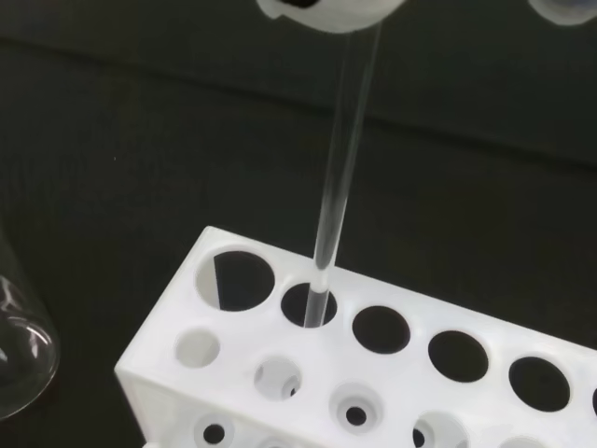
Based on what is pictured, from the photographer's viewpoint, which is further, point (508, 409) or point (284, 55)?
point (284, 55)

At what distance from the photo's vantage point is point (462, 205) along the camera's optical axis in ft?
1.23

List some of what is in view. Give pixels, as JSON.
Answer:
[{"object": "glass rod", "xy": [340, 177]}]

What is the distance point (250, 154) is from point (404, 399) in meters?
0.24

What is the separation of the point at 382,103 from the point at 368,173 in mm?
81

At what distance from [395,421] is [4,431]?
187 mm

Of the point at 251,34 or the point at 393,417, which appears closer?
the point at 393,417

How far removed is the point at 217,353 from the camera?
0.20m

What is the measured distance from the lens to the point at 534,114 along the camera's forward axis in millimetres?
444

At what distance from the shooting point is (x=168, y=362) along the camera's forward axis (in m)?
0.20

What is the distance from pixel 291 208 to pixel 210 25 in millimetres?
225

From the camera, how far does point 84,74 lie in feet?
1.46

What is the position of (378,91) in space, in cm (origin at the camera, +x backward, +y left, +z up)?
(-45.2, -6.1, 10.6)

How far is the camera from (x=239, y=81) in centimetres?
45.0

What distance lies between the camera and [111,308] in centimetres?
31.0

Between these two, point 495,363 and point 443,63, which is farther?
point 443,63

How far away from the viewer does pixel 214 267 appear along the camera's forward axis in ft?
0.77

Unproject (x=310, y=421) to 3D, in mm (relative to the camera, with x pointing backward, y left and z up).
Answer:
(-186, -3, -64)
